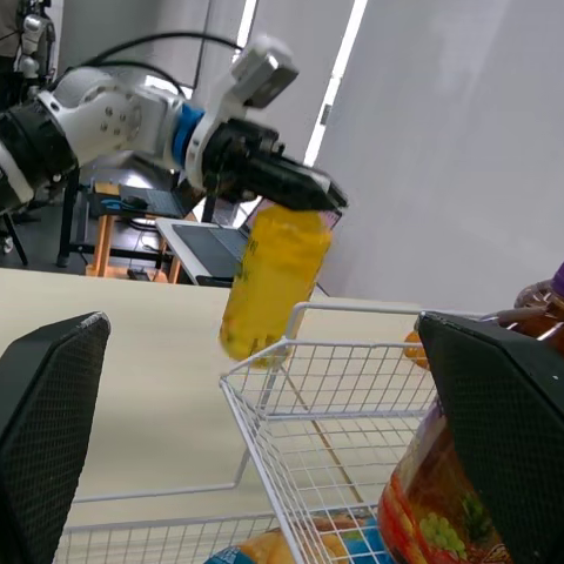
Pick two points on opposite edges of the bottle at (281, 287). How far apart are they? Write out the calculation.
Real size ≈ 5.9 cm
Edge pixels: (238, 272), (308, 297)
Apparent size = √((308 − 238)² + (297 − 272)²) = 74 px
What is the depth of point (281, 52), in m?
0.31
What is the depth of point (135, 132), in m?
0.36
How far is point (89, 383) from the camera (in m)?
0.09
